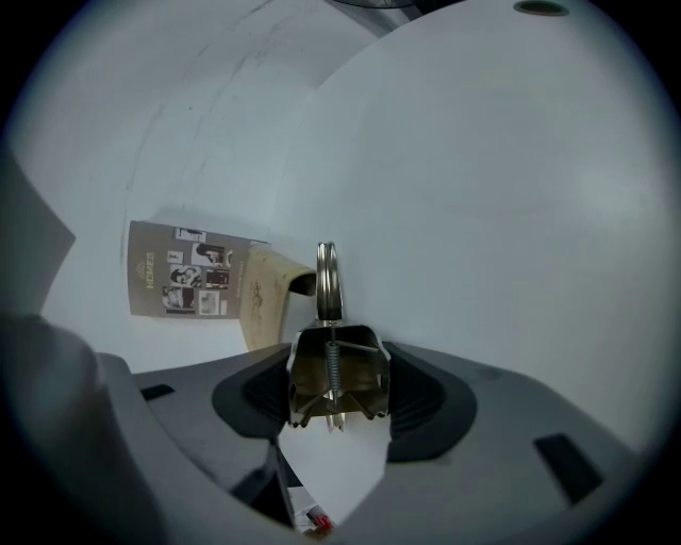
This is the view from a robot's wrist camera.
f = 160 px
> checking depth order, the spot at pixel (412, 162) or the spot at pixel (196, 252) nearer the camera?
The spot at pixel (412, 162).
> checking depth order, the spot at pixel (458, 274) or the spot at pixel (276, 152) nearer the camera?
The spot at pixel (458, 274).
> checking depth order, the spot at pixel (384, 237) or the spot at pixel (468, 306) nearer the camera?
The spot at pixel (468, 306).
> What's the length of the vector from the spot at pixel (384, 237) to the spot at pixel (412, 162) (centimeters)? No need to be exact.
7 cm.
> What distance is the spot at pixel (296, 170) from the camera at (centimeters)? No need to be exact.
27 cm.
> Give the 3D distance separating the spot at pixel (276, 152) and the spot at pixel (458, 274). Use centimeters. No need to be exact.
40 cm.
